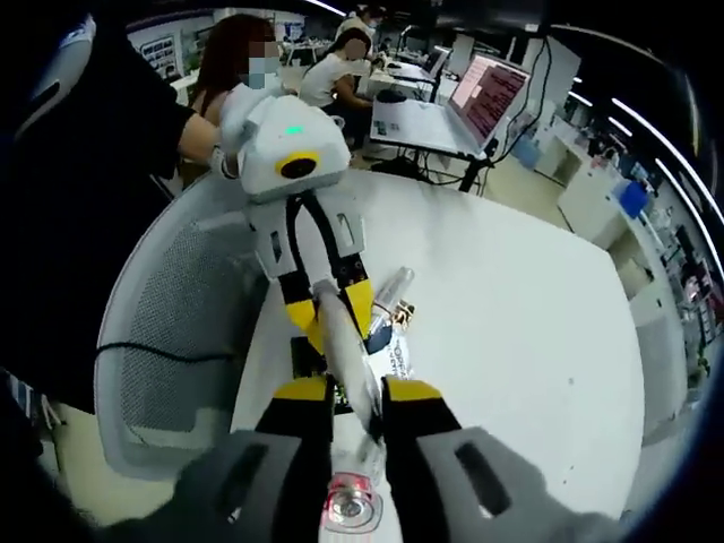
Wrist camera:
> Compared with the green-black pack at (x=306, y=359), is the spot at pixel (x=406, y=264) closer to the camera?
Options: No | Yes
No
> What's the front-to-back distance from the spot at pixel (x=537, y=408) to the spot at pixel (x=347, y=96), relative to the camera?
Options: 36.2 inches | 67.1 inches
36.2 inches
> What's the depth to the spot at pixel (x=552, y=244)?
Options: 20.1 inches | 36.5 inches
20.1 inches
